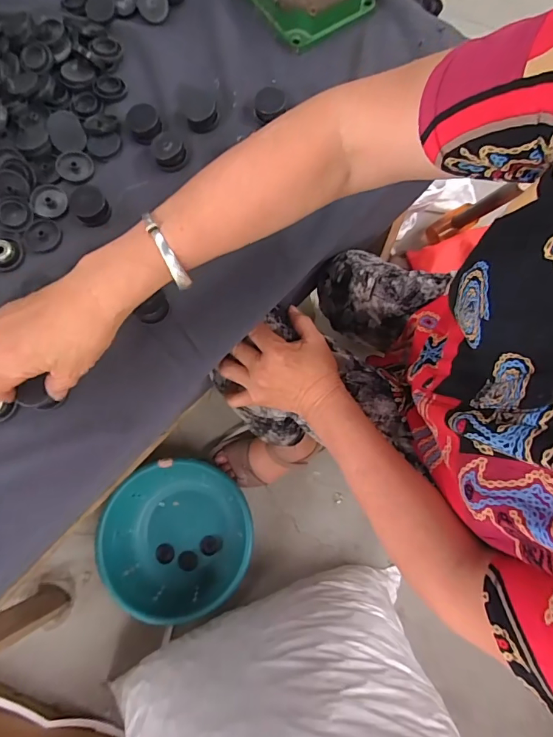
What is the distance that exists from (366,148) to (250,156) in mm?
82

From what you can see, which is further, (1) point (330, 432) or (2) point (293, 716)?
(2) point (293, 716)

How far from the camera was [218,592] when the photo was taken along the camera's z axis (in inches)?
29.52

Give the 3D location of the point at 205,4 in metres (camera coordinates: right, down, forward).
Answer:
(-0.080, -0.415, 0.491)

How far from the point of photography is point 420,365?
0.450 meters

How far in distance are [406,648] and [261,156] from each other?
25.50 inches

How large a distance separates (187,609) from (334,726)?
34.9 centimetres

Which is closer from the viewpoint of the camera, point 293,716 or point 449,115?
point 449,115

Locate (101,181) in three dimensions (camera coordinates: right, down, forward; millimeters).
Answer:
(-177, -190, 445)

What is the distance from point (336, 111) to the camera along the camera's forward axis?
294 millimetres

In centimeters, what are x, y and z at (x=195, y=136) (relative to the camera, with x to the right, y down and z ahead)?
(-8.4, -24.2, 45.2)

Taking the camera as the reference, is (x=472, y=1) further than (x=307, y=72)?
Yes

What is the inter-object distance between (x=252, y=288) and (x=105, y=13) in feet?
1.186

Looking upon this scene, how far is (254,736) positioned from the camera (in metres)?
0.470

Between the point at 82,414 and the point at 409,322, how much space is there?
37.6 centimetres

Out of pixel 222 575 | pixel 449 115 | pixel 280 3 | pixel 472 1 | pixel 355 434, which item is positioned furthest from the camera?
pixel 472 1

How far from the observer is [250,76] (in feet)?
1.525

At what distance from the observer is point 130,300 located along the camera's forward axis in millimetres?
313

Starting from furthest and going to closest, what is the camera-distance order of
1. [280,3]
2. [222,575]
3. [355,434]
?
[222,575] → [280,3] → [355,434]

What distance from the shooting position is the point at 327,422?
0.430 meters

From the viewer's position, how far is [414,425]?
44.3 centimetres

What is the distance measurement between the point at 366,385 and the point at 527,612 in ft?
0.876

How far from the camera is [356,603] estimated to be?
639mm
